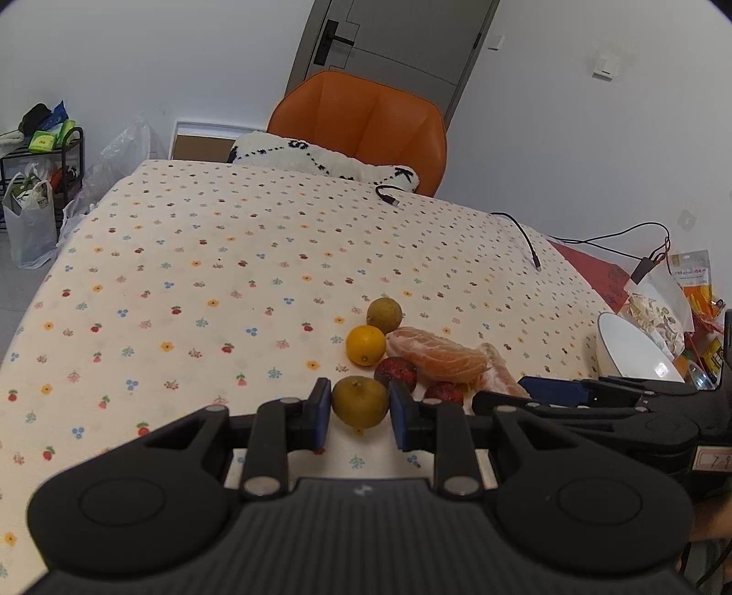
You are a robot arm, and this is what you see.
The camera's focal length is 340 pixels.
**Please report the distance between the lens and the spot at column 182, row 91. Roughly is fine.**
46 inches

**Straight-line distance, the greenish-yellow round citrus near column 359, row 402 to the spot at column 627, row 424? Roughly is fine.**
5 inches

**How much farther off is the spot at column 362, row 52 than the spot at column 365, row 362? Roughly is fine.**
42 inches

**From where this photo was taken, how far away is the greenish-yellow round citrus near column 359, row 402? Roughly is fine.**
6 inches

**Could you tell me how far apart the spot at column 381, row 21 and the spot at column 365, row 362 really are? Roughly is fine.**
67 inches

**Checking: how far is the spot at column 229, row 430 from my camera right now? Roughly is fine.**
4 inches

